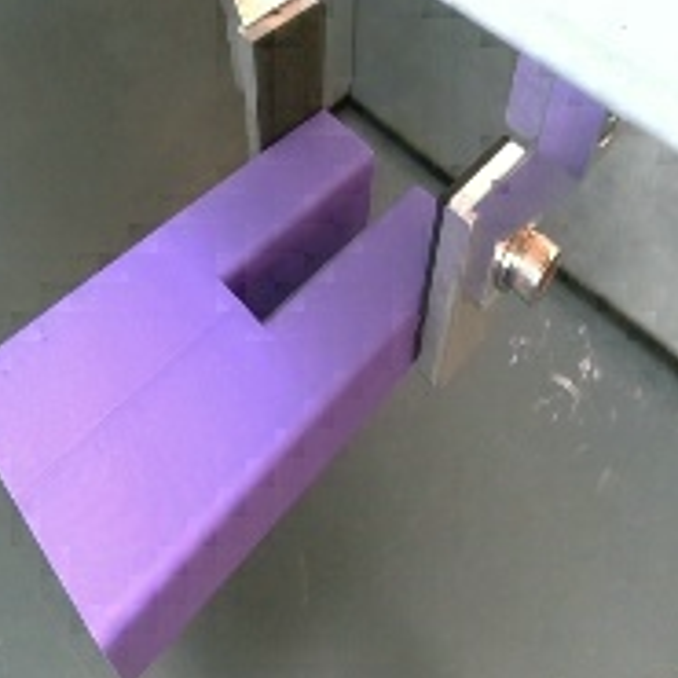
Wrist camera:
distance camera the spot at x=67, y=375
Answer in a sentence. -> The spot at x=67, y=375 has a depth from the camera of 11.7 centimetres.
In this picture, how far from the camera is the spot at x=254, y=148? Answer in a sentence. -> The spot at x=254, y=148 lies at roughly 16.6 centimetres from the camera.
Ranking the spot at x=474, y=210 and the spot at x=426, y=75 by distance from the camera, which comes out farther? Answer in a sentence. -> Of the two, the spot at x=474, y=210 and the spot at x=426, y=75, the farther is the spot at x=426, y=75.
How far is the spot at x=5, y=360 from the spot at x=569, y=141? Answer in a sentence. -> The segment joining the spot at x=5, y=360 and the spot at x=569, y=141 has a length of 11.7 centimetres.
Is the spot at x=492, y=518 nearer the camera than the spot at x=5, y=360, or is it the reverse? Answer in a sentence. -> Of the spot at x=492, y=518 and the spot at x=5, y=360, nearest the camera position is the spot at x=5, y=360.
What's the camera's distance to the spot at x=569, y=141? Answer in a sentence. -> The z-distance from the camera to the spot at x=569, y=141 is 10.8 centimetres.
